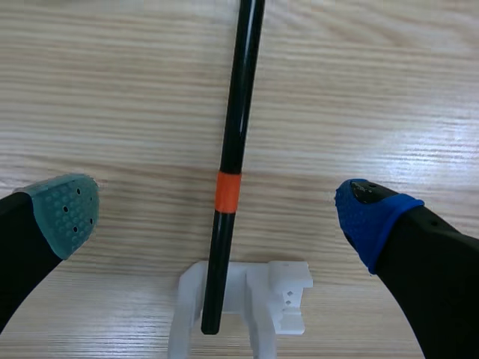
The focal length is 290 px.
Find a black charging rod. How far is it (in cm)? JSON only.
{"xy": [233, 134], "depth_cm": 15.1}
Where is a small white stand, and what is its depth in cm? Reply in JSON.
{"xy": [284, 298], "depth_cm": 18.6}
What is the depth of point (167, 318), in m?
0.223
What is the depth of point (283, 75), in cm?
16.5
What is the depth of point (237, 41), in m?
0.141
